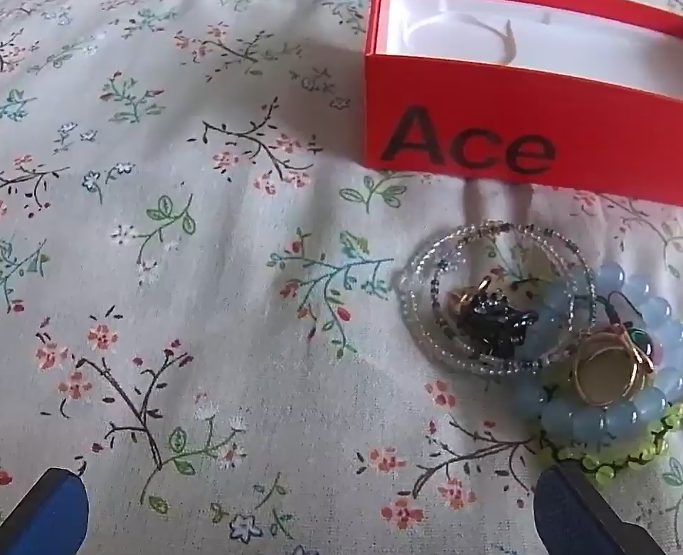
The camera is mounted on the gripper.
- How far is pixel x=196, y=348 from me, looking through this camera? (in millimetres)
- 173 mm
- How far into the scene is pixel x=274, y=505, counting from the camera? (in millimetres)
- 139 mm
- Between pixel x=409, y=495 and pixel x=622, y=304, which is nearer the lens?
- pixel x=409, y=495
